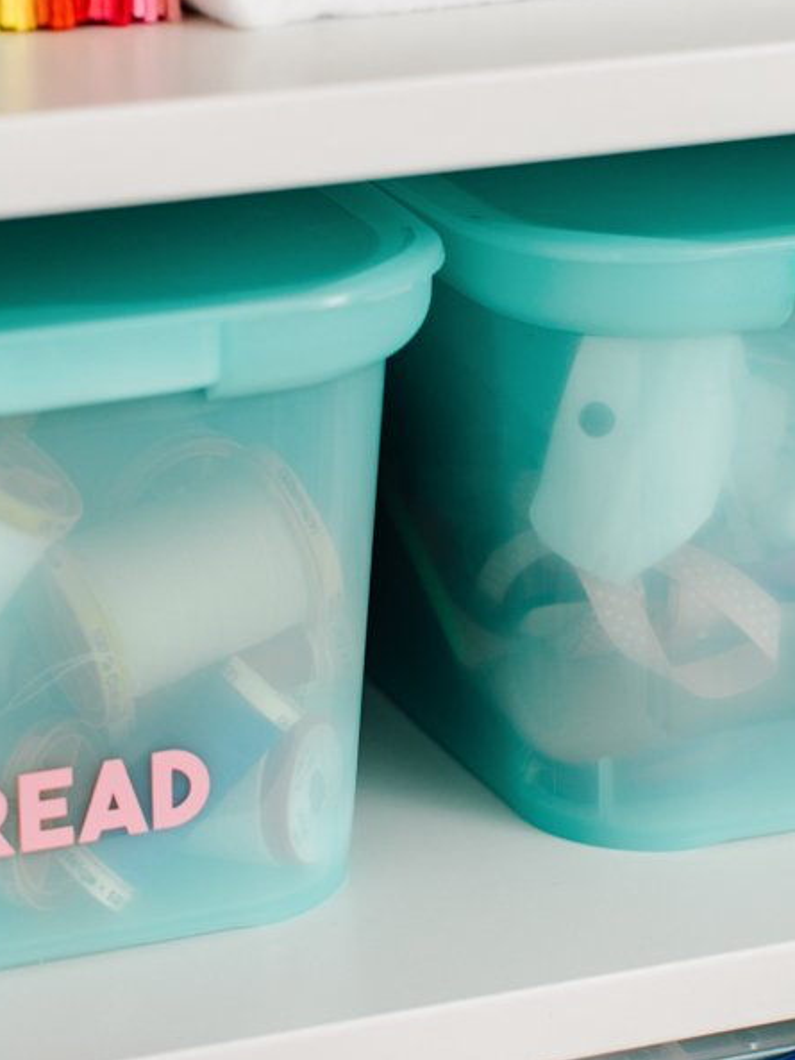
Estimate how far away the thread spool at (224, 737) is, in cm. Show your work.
Edges: (63, 858), (346, 856)
True span ≈ 7.7 cm
Span in the image = √((346 − 63)² + (858 − 856)²) = 283 px
Focal length ≈ 2830 px
Depth = focal length × true span ÷ span in the image = 2830 × 7.7 ÷ 283 = 77.0 cm
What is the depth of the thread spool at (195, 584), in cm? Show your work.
Edges: (71, 680), (331, 540)
True span ≈ 7.8 cm
Span in the image = √((331 − 71)² + (680 − 540)²) = 295 px
Depth = focal length × true span ÷ span in the image = 2830 × 7.8 ÷ 295 = 74.8 cm
